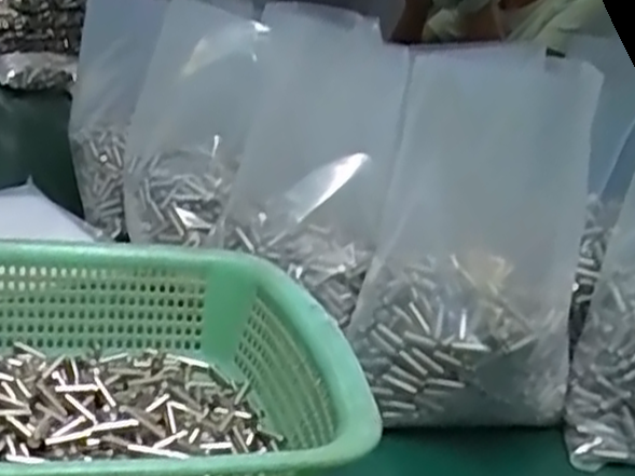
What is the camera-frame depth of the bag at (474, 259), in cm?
48.4
